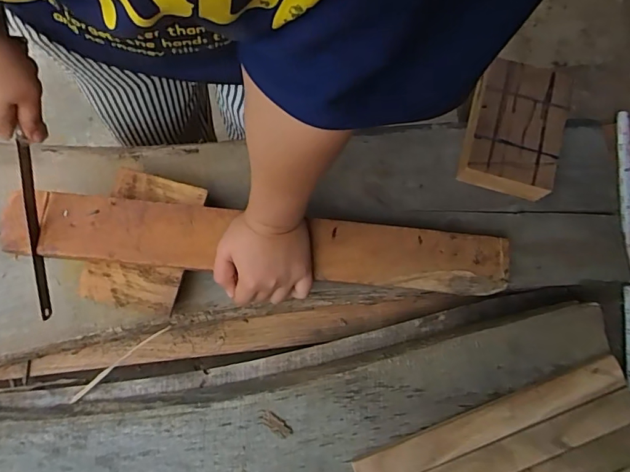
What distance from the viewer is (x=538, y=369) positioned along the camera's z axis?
0.52 m

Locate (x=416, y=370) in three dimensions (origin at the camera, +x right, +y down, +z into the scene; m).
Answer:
(0.114, 0.152, 0.513)

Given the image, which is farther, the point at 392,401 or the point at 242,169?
the point at 242,169

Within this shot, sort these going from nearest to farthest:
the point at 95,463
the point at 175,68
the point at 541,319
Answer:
the point at 175,68
the point at 95,463
the point at 541,319

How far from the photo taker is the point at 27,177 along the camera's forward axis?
0.44 m

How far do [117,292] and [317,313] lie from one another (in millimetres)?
241

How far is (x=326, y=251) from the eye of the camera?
20.16 inches

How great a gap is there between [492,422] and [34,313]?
53.8 cm

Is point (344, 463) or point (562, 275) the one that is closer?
point (344, 463)

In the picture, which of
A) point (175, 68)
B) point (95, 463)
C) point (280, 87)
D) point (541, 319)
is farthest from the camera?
point (541, 319)

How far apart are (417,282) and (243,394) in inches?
9.27

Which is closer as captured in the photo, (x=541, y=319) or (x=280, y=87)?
(x=280, y=87)

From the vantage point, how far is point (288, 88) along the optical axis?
0.24m

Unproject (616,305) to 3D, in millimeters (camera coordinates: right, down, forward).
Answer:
(391, 90, 595)

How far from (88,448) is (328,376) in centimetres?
27.4

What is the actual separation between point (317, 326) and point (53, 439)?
32.2 centimetres

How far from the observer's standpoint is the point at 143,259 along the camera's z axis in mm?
476

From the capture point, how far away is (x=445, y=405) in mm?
509

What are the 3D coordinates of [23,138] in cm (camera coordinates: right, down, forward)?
(-28.2, -9.4, 42.9)

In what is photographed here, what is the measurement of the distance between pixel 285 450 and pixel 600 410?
0.35 meters

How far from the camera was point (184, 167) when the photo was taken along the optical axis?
57.4 centimetres

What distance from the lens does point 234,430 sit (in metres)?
0.49

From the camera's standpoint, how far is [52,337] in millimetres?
514
